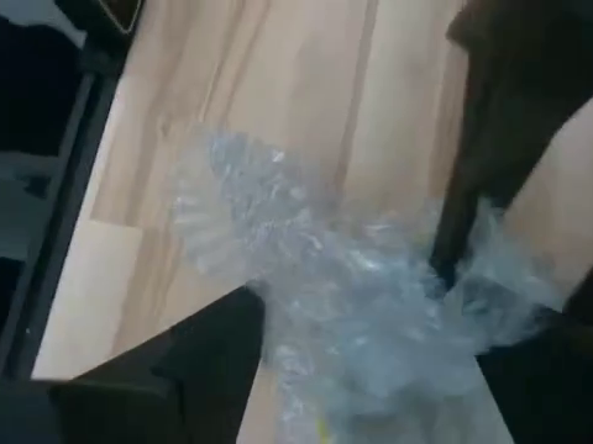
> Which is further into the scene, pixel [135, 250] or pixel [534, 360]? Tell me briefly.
pixel [135, 250]
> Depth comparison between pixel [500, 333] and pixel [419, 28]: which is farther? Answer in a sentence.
The farther one is pixel [419, 28].
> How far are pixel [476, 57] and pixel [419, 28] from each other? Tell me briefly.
0.182 m
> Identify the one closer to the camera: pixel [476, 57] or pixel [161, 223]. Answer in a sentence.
Pixel [476, 57] is closest.
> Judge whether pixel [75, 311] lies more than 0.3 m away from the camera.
No
